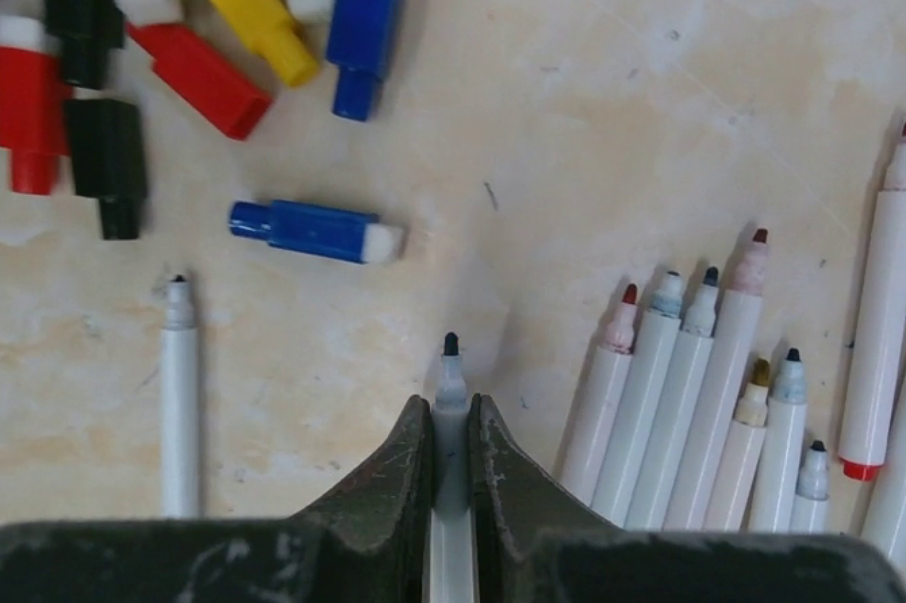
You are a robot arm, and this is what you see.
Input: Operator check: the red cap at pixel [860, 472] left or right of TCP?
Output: right
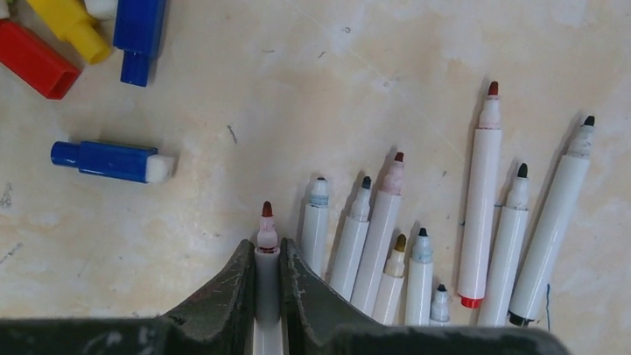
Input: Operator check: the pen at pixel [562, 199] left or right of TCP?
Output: right
